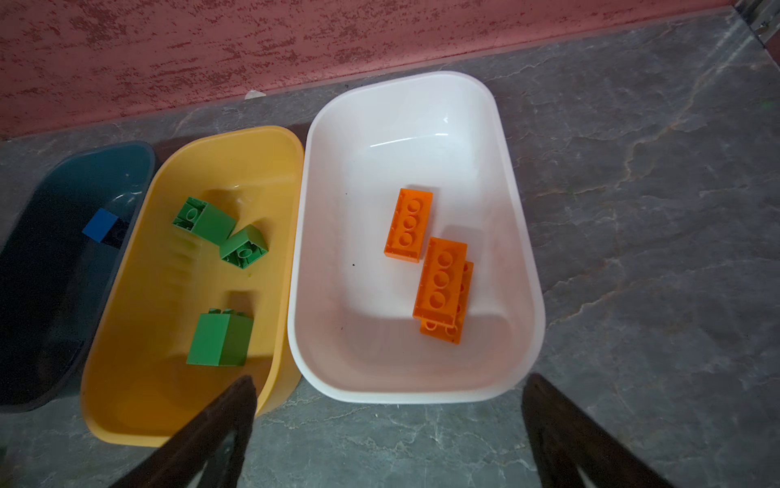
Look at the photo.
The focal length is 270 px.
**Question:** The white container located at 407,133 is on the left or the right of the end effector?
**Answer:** right

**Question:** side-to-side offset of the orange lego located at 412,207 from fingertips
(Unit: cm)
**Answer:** 2.9 centimeters right

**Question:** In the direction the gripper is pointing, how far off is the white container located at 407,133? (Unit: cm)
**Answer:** 24.6 centimeters

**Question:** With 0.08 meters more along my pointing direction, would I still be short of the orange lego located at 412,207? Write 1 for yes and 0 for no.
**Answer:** 1

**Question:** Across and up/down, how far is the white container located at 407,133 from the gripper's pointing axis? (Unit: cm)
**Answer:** 2.8 centimeters right and 4.8 centimeters up

